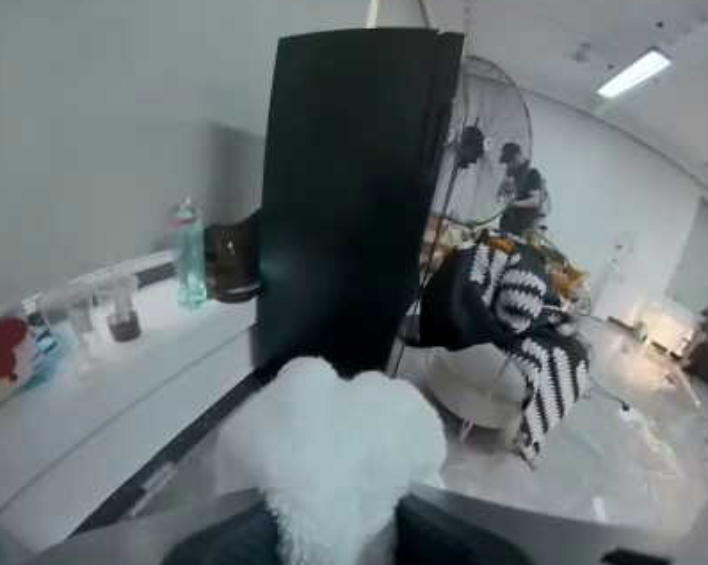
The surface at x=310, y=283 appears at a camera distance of 67.0 cm.
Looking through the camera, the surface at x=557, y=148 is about 319.6 cm away.
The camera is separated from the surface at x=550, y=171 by 330.1 cm.
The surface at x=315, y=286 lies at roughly 66.8 cm from the camera.
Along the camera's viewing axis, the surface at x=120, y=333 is 43.0 cm out.
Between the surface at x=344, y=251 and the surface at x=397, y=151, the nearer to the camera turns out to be the surface at x=397, y=151.
